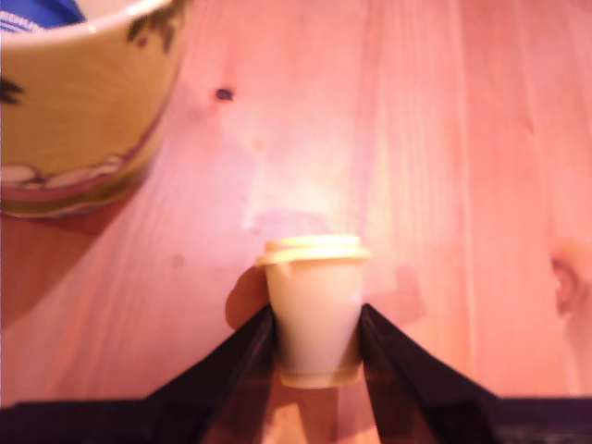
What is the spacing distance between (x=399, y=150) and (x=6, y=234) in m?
0.152

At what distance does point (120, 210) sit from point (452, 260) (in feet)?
0.429

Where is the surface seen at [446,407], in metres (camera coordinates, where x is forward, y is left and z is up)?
(0.066, -0.023, -0.029)

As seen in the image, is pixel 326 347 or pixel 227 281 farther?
pixel 227 281

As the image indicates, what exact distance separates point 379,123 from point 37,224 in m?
0.141

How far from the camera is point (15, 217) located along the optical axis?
0.417 ft

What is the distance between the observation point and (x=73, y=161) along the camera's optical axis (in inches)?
3.91

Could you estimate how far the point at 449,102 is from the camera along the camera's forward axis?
21.3cm

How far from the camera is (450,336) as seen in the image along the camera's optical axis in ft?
0.530

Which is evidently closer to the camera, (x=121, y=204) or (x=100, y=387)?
(x=100, y=387)

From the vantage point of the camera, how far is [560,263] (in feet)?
0.643

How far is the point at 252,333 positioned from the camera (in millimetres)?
108

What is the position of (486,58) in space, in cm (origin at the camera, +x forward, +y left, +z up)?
(23.8, -10.6, 9.5)

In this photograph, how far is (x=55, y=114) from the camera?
8.0 centimetres

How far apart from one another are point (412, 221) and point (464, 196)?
1.35 inches

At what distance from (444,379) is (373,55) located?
6.72 inches

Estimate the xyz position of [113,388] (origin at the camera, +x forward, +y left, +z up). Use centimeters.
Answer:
(11.9, 5.2, -4.6)

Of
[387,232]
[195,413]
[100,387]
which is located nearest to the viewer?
[195,413]

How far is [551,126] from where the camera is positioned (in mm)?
234

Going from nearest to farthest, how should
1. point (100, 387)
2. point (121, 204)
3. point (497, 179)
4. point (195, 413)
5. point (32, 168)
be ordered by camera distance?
point (195, 413) < point (32, 168) < point (100, 387) < point (121, 204) < point (497, 179)

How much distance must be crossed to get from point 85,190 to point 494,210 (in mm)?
170

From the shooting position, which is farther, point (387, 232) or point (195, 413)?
point (387, 232)

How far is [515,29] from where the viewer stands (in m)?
0.260
